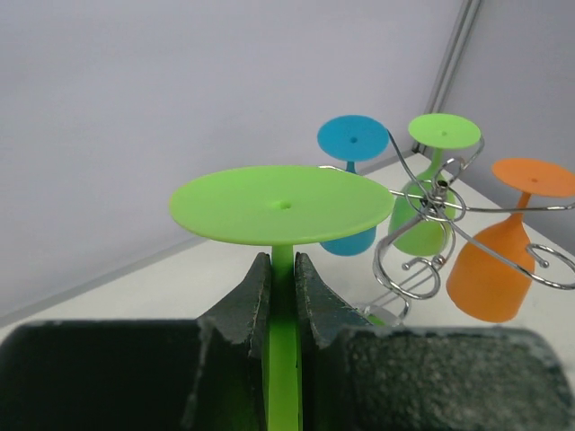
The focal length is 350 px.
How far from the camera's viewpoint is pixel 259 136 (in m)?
0.658

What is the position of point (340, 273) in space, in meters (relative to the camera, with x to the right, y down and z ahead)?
(0.097, 0.102, 0.659)

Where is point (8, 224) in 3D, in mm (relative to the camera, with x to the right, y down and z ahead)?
(-398, 7, 496)

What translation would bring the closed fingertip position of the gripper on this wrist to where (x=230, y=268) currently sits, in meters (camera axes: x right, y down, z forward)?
(-0.107, 0.075, 0.509)

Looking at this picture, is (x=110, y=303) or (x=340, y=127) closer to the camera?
(x=340, y=127)

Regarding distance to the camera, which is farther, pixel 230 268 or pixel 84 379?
pixel 230 268

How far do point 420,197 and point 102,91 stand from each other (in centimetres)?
41.9

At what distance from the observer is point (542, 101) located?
69.8 cm

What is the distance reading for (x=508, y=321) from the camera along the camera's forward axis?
0.600m

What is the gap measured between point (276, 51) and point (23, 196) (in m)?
0.431

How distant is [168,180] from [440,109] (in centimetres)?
69.7

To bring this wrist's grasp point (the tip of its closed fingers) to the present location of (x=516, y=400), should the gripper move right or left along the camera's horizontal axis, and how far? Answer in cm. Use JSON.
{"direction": "right", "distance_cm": 1.9}

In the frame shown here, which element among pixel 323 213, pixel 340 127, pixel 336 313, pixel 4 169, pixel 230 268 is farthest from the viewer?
pixel 230 268

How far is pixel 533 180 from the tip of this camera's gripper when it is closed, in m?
0.307

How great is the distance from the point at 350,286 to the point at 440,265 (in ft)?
0.835

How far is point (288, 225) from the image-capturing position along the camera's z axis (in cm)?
10.5

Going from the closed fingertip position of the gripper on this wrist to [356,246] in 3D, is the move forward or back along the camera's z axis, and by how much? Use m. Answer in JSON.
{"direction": "forward", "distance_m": 0.317}

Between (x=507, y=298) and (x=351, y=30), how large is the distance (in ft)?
1.660

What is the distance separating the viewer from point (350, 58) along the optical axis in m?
0.664

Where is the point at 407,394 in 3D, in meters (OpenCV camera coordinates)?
(0.010, 0.015, 0.030)

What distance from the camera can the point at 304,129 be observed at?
71.1 centimetres

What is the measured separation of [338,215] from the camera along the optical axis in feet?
0.361

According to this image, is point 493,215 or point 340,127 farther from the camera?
point 493,215

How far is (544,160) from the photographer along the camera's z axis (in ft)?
2.399

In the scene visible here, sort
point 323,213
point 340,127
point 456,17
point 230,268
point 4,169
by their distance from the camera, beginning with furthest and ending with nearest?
point 456,17, point 230,268, point 4,169, point 340,127, point 323,213

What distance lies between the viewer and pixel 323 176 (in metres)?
0.140
